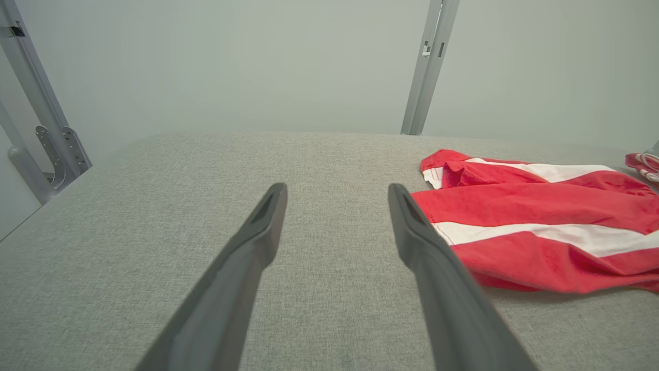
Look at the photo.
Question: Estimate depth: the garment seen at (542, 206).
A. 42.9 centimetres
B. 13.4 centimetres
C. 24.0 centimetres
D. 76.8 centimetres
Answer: C. 24.0 centimetres

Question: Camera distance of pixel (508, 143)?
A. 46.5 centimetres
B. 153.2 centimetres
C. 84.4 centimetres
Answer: A. 46.5 centimetres

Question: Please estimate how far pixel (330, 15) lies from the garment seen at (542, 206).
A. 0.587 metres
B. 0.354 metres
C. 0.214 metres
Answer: A. 0.587 metres

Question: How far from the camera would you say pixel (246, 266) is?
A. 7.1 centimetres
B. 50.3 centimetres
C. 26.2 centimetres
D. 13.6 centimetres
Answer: A. 7.1 centimetres

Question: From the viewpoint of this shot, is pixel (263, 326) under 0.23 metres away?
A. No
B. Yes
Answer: B. Yes

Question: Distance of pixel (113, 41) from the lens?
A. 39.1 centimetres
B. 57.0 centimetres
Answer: B. 57.0 centimetres

